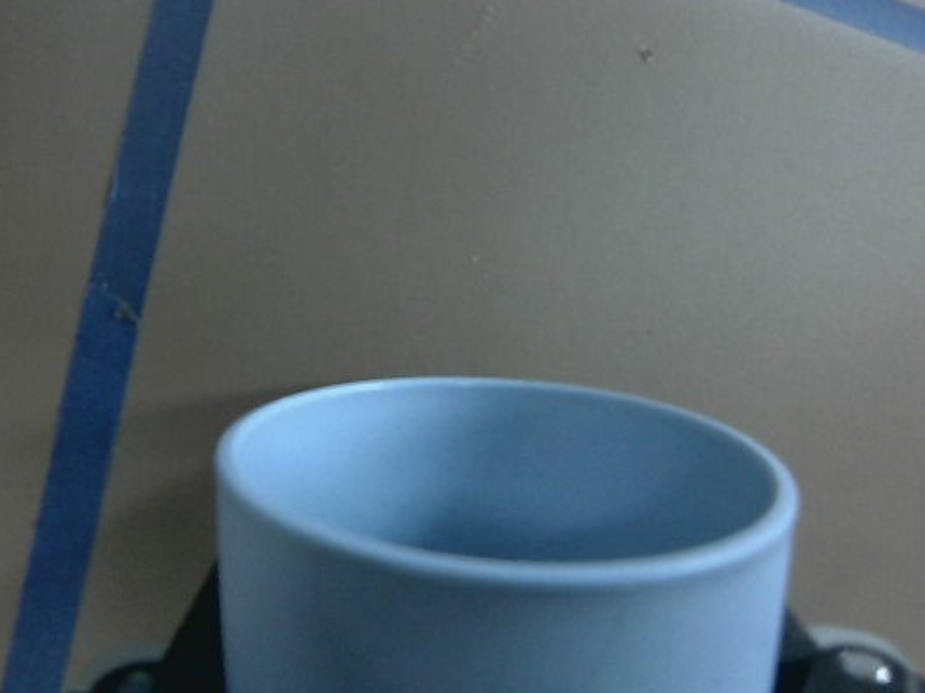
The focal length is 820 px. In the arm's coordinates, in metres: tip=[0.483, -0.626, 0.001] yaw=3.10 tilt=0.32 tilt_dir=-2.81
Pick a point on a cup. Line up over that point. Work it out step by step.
Cup: at (430, 534)
Spot straight below the gripper: (469, 567)
Gap right in the image: about -0.009 m
Gap up in the image: about 0.009 m
Image right, in the arm's axes = (cos(yaw), sin(yaw)) = (cos(3.10), sin(3.10)) = (-0.999, 0.042)
Image up, in the arm's axes = (-sin(yaw), cos(yaw)) = (-0.042, -0.999)
Move = gap right * image right + gap up * image up = -0.009 * (-0.999, 0.042) + 0.009 * (-0.042, -0.999) = (0.009, -0.009) m
Goal = tip + move = (0.483, -0.626) + (0.009, -0.009) = (0.492, -0.635) m
Length of the move = sqrt(0.009^2 + (-0.009)^2) = 0.013 m
Lined up to begin with (within 0.02 m)? 0.013 < 0.02, so yes
